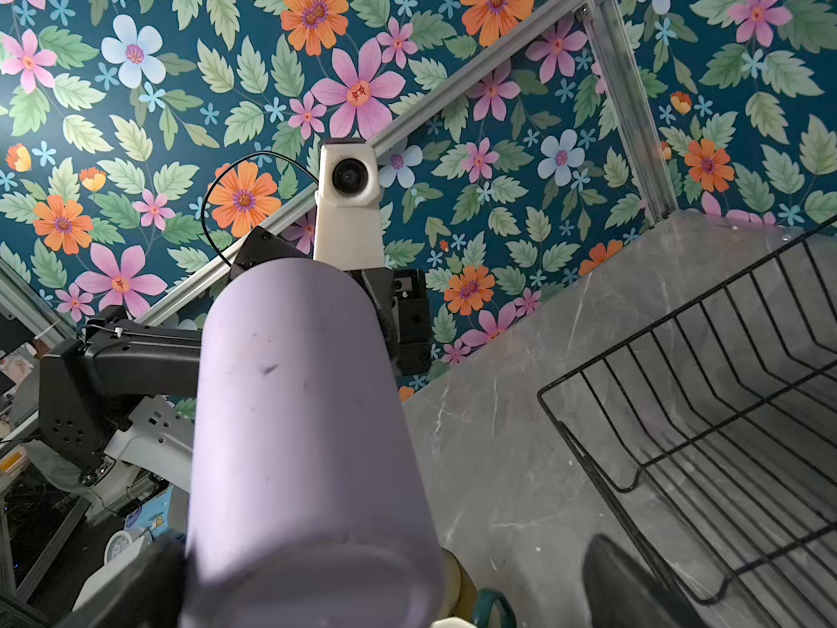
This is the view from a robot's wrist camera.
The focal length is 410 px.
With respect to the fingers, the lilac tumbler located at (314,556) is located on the left.
